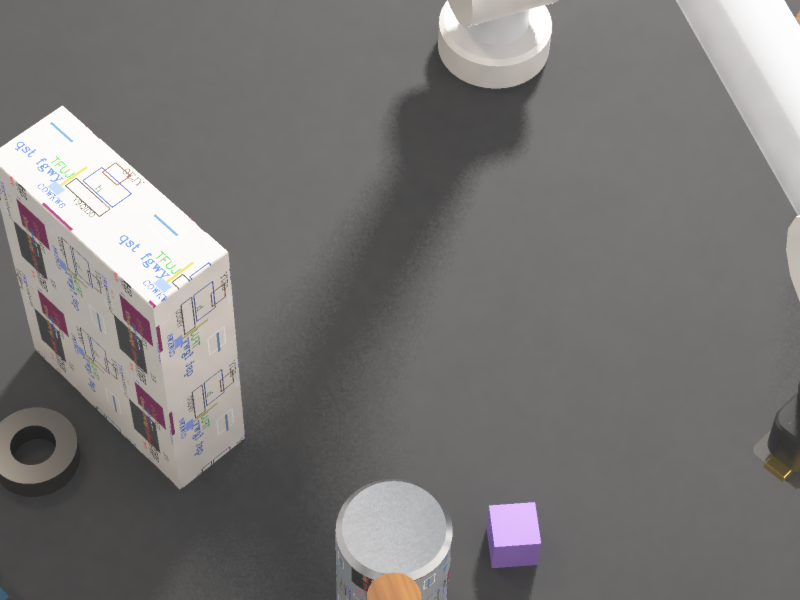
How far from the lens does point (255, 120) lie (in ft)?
5.14

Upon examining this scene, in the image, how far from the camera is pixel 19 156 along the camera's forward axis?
4.112 ft

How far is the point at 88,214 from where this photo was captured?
4.031ft

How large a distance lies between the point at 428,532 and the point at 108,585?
241 millimetres

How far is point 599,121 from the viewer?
1574mm

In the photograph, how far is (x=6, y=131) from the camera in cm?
155.6

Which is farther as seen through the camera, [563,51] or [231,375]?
[563,51]

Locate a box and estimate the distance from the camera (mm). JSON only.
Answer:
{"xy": [123, 295], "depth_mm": 1217}

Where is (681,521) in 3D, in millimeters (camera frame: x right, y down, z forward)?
(196, 154, 1373)

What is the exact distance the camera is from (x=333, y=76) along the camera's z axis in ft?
5.23

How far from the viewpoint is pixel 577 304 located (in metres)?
1.47

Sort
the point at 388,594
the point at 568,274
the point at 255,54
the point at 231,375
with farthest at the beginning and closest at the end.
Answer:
the point at 255,54
the point at 568,274
the point at 231,375
the point at 388,594

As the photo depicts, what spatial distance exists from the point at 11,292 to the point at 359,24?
1.226 feet

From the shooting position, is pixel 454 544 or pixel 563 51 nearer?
pixel 454 544

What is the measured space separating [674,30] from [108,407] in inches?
22.77

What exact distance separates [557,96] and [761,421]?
0.33 m

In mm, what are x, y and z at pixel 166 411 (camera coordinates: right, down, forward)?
(-153, 73, 1293)

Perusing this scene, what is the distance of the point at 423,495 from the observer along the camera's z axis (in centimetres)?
125.5
